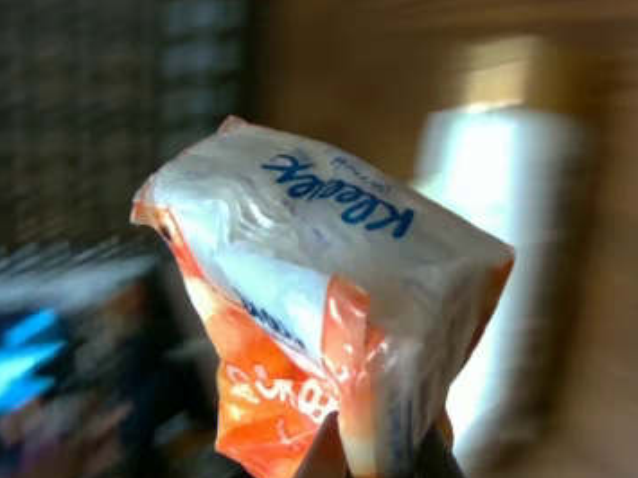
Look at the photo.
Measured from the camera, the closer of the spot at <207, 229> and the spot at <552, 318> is the spot at <207, 229>.
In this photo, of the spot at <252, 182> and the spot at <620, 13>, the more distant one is the spot at <620, 13>.
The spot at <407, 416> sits 7.2 centimeters from the camera.
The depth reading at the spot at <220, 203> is 9.1 centimeters.
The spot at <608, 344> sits 19.6 centimeters from the camera.
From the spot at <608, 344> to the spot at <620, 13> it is 11.4 centimeters.
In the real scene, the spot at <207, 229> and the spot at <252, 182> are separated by 1.0 centimeters, point to point.
